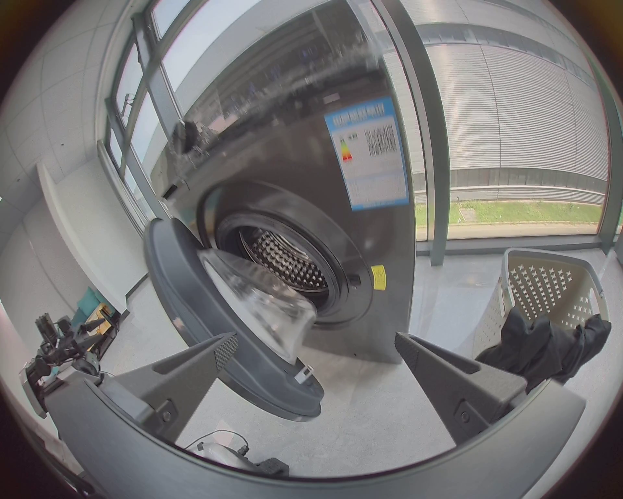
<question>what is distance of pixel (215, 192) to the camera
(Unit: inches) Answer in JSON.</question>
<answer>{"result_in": 10.5}</answer>
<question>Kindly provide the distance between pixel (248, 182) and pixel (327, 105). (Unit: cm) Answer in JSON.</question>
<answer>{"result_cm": 15.0}</answer>
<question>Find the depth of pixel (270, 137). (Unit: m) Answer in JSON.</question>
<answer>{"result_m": 0.171}</answer>
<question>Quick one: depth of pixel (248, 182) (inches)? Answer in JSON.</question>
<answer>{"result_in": 8.9}</answer>
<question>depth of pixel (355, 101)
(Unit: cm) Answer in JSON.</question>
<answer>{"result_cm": 12.1}</answer>
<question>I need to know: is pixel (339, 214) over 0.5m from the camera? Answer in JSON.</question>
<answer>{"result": false}</answer>
